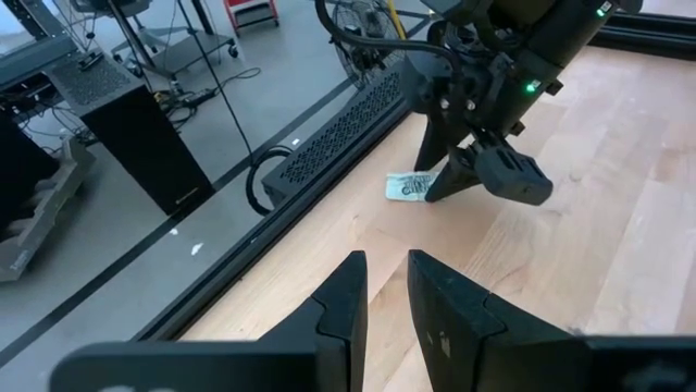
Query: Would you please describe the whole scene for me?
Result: The view looks over a light wooden work surface with a dark edge, where a black robotic gripper is at a small pale green packet. The dark jaws of the camera's own gripper are at the bottom of the view. Beyond the table is a grey floor with cables, a black computer tower and other equipment.
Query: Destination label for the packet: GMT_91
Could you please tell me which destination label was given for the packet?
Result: GMT_91
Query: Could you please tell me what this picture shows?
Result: A black robot arm with small green lights reaches down to a pale green packet with dark lettering on a light wooden tabletop, with another gripper's dark jaws in the foreground.
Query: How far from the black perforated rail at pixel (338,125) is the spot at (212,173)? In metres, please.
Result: That's roughly 1.14 meters.
